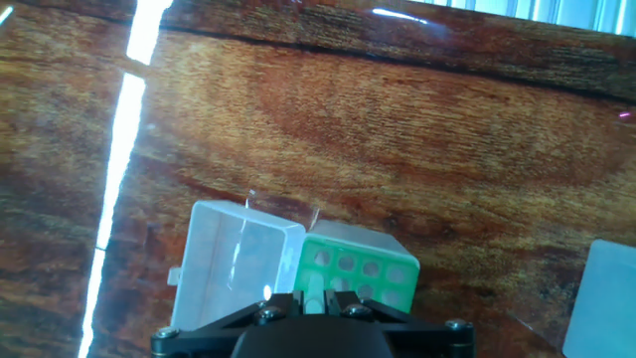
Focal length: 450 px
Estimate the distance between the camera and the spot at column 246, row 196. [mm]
454
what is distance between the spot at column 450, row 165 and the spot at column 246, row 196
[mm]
205
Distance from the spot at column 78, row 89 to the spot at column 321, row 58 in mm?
250
